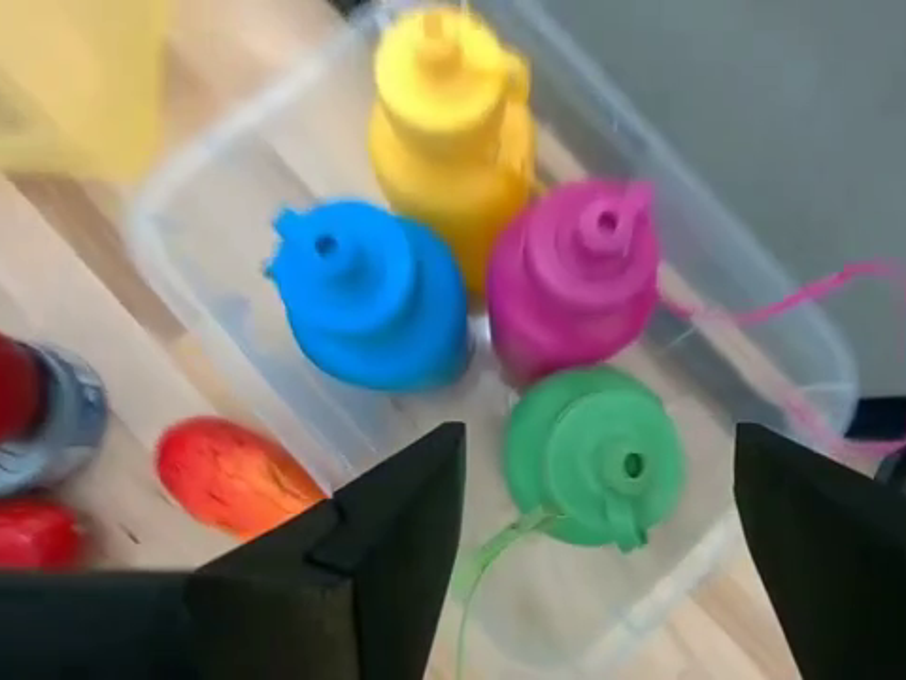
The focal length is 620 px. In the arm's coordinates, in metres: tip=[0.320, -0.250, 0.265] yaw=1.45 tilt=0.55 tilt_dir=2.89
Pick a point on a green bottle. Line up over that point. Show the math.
Green bottle: pixel (593, 456)
Where the gripper would land: (554, 453)
Offset right in the picture ≈ 0.012 m
Offset up in the picture ≈ -0.001 m
Picture right, in the arm's axes = (cos(yaw), sin(yaw)) = (cos(1.45), sin(1.45)) = (0.121, 0.993)
Picture up, in the arm's axes = (-sin(yaw), cos(yaw)) = (-0.993, 0.121)
Move = offset right × picture right + offset up × picture up = 0.012 × (0.121, 0.993) + (-0.001) × (-0.993, 0.121) = (0.002, 0.012) m
Goal = tip + move = (0.320, -0.250) + (0.002, 0.012) = (0.322, -0.238) m
Distance to move = √(0.002² + 0.012²) = 0.012 m
Lined up to begin with (within 0.02 m)? 0.012 < 0.02, so yes
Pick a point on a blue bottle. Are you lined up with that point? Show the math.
Blue bottle: pixel (363, 271)
Where the gripper would land: (554, 453)
Offset right in the picture ≈ -0.062 m
Offset up in the picture ≈ 0.058 m
Picture right, in the arm's axes = (cos(yaw), sin(yaw)) = (cos(1.45), sin(1.45)) = (0.121, 0.993)
Picture up, in the arm's axes = (-sin(yaw), cos(yaw)) = (-0.993, 0.121)
Move = offset right × picture right + offset up × picture up = -0.062 × (0.121, 0.993) + 0.058 × (-0.993, 0.121) = (-0.065, -0.055) m
Goal = tip + move = (0.320, -0.250) + (-0.065, -0.055) = (0.255, -0.305) m
Distance to move = √((-0.065)² + (-0.055)²) = 0.085 m
Lined up (within 0.02 m)? 0.085 ≥ 0.02, so no
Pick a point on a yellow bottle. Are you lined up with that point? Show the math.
Yellow bottle: pixel (452, 121)
Where the gripper would land: (554, 453)
Offset right in the picture ≈ -0.036 m
Offset up in the picture ≈ 0.114 m
Picture right, in the arm's axes = (cos(yaw), sin(yaw)) = (cos(1.45), sin(1.45)) = (0.121, 0.993)
Picture up, in the arm's axes = (-sin(yaw), cos(yaw)) = (-0.993, 0.121)
Move = offset right × picture right + offset up × picture up = -0.036 × (0.121, 0.993) + 0.114 × (-0.993, 0.121) = (-0.118, -0.022) m
Goal = tip + move = (0.320, -0.250) + (-0.118, -0.022) = (0.202, -0.272) m
Distance to move = √((-0.118)² + (-0.022)²) = 0.120 m
Lined up (within 0.02 m)? 0.120 ≥ 0.02, so no
